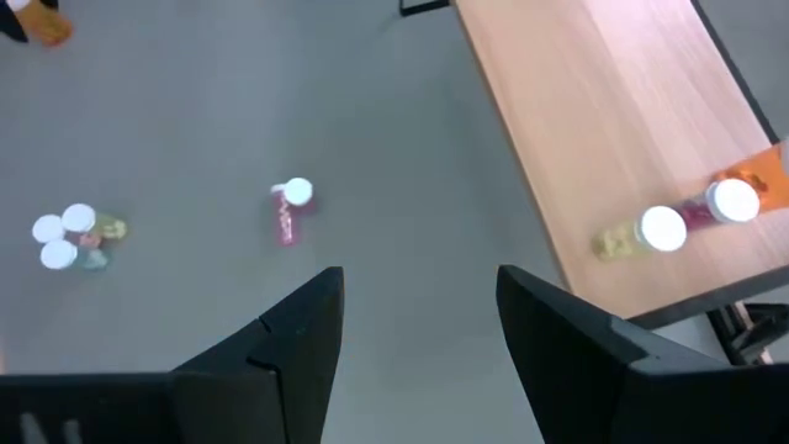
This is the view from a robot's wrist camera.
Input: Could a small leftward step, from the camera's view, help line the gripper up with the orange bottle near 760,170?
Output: no
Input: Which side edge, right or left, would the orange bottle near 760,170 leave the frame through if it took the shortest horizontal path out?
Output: right
